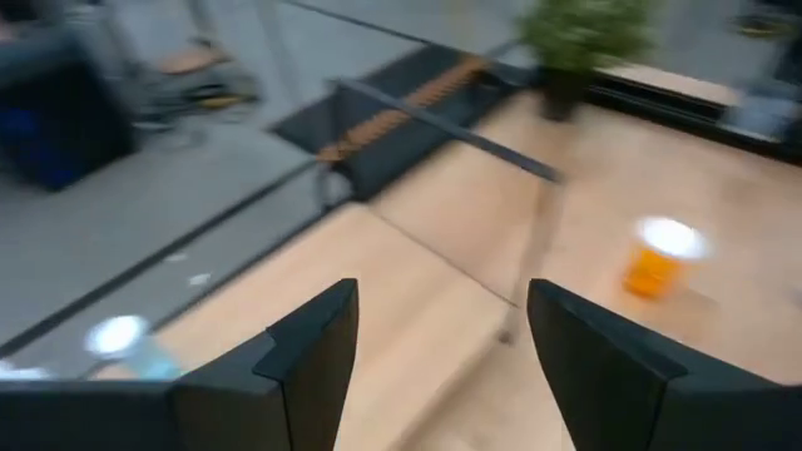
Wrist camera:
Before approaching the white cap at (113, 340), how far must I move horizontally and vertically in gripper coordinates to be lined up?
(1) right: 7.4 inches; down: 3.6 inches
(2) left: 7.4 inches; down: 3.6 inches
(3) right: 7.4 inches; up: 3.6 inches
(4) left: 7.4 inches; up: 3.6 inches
(2)

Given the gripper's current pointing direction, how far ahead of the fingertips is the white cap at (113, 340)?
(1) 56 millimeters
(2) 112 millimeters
(2)

